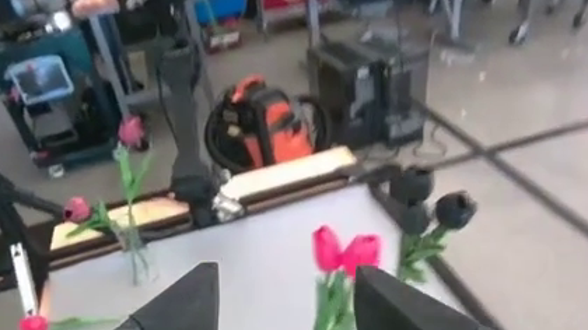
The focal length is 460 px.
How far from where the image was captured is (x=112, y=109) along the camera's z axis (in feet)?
9.515

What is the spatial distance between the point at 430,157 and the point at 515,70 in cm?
126.9

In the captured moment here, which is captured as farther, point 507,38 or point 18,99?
point 507,38

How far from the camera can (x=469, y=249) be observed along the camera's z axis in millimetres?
2000

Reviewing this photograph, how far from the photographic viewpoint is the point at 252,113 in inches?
84.38

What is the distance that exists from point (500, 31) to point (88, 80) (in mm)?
3310

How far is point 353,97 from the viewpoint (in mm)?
2568

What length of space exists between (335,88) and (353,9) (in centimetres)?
132.3

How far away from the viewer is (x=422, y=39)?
389.6 cm

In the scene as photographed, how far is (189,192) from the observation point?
2.972 ft

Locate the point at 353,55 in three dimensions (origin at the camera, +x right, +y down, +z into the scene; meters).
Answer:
(0.321, -0.606, 2.628)

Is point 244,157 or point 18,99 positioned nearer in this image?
point 244,157

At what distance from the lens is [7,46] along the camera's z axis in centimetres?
247.4

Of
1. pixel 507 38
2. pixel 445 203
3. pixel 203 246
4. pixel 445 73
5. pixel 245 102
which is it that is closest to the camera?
pixel 445 203

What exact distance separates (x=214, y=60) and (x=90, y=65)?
1642 millimetres

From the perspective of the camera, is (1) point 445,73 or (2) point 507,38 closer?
(1) point 445,73

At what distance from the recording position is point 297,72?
3736mm

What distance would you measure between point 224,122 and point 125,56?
1.415 metres

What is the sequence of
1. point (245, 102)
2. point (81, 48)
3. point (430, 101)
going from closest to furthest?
point (245, 102) → point (81, 48) → point (430, 101)

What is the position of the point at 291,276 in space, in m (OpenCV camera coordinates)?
(-0.005, 0.203, 0.818)

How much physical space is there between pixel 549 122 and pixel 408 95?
84.6cm

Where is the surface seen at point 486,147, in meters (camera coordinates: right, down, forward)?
(1.050, -0.090, 2.634)

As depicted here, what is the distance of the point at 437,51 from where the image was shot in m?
3.885
